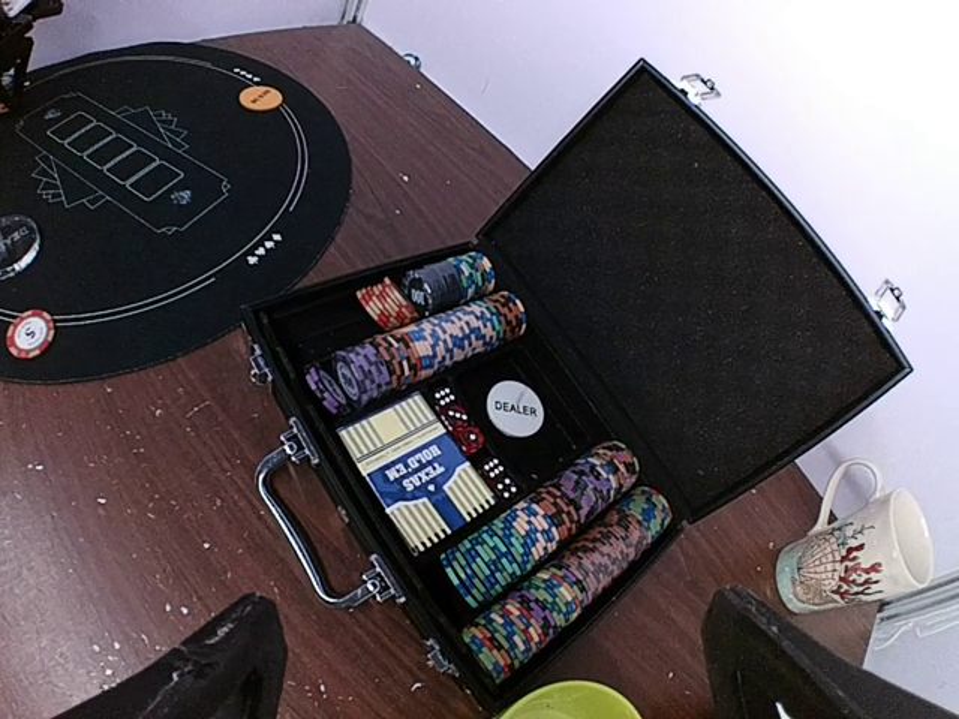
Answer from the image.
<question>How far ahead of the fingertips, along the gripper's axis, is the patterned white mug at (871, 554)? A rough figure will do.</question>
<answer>16 centimetres</answer>
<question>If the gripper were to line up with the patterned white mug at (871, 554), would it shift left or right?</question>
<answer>Right</answer>
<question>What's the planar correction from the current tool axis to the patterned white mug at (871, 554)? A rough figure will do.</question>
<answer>Right: 31 centimetres; down: 19 centimetres</answer>
